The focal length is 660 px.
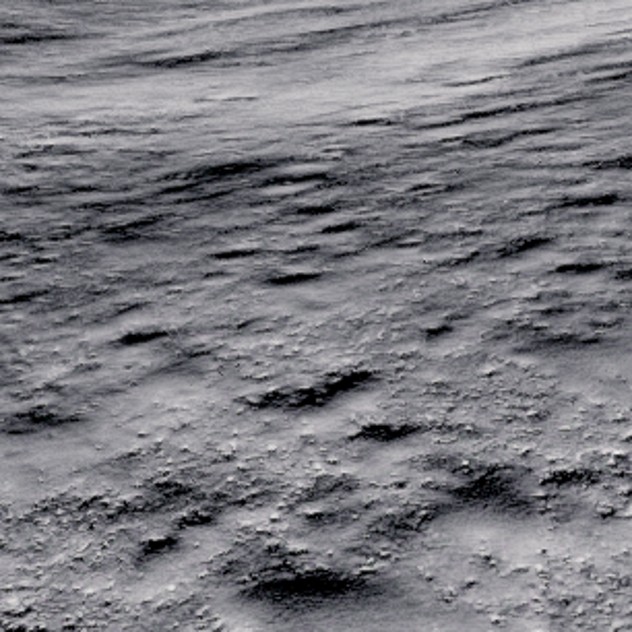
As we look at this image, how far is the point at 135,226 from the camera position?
13.1 meters

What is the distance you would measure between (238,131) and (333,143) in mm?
3825

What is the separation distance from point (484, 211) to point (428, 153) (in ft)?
13.1

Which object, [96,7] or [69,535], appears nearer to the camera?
[69,535]

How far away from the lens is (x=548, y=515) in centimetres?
491

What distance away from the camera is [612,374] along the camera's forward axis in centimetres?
649

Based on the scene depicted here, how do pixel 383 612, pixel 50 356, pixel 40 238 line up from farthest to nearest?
pixel 40 238, pixel 50 356, pixel 383 612

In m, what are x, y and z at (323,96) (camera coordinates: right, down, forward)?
(0.28, -6.74, 22.62)

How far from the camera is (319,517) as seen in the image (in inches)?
208

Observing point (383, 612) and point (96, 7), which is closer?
point (383, 612)

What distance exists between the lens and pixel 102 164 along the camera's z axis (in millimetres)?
17693

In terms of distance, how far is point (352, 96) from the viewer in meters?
21.9

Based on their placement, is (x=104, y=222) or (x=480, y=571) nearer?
(x=480, y=571)

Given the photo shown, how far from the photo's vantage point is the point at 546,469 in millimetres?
5391

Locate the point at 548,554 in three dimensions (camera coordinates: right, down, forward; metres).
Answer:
(1.70, 1.75, 4.55)

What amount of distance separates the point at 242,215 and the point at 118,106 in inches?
570

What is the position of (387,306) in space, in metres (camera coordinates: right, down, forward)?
(0.92, -0.06, 8.58)

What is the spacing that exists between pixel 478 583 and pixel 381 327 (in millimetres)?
4083

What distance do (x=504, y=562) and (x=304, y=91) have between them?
2137 cm

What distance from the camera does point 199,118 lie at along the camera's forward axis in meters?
21.7

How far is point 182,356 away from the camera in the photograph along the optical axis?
8.21 meters

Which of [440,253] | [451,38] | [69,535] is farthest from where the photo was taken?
[451,38]

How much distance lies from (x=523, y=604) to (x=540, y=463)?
5.05 ft
